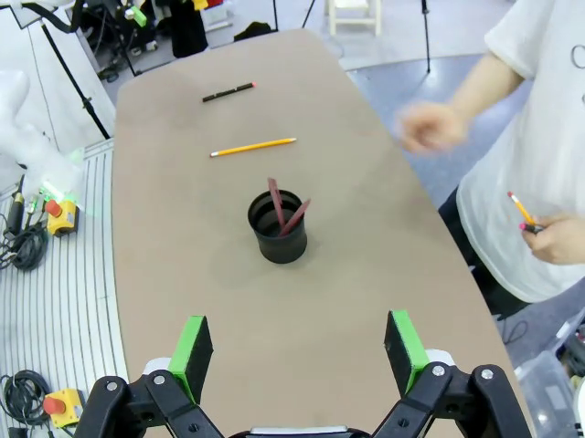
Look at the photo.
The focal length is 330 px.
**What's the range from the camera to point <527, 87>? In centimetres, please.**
210.3

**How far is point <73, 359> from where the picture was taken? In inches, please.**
24.0

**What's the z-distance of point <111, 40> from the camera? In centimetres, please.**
267.8

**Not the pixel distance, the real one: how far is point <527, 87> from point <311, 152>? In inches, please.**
103.3

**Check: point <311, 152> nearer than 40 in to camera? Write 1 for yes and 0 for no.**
1

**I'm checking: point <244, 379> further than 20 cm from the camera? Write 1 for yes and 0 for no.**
1

